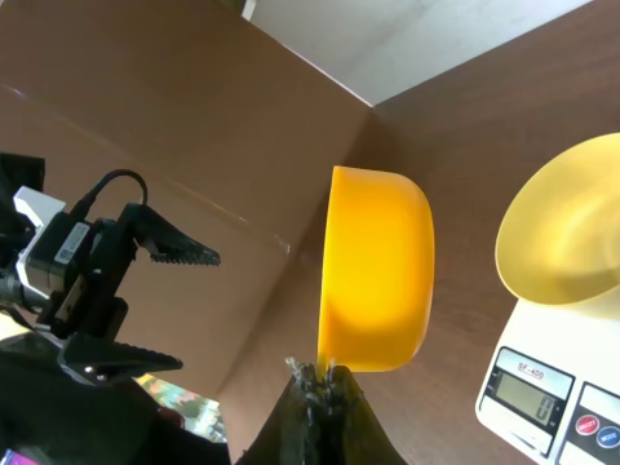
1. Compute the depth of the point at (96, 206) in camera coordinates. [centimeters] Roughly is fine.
I'd say 91 centimeters.
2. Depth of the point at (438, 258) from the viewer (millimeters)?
The point at (438, 258) sits about 498 millimeters away.
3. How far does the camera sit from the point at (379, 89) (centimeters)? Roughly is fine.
The point at (379, 89) sits about 96 centimeters away.
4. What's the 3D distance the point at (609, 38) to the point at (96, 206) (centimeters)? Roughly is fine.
The distance is about 93 centimeters.
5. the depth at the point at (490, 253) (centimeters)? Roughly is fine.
Maybe 43 centimeters.
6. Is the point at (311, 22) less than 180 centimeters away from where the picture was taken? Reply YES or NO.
YES
